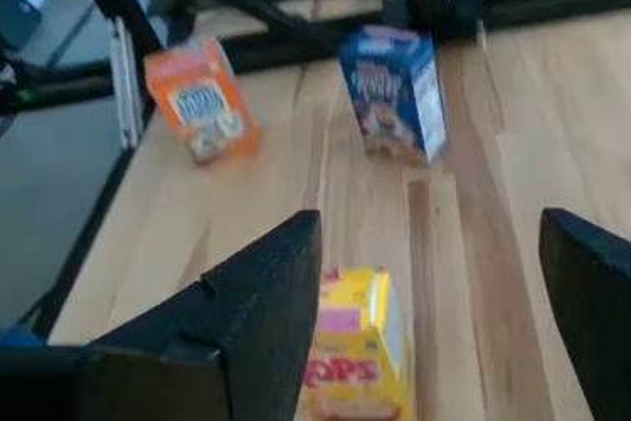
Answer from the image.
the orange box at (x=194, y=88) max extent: 4.8 in.
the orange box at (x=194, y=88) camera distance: 20.9 in.
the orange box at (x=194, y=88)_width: 3.0 in.
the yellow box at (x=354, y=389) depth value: 12.9 in.
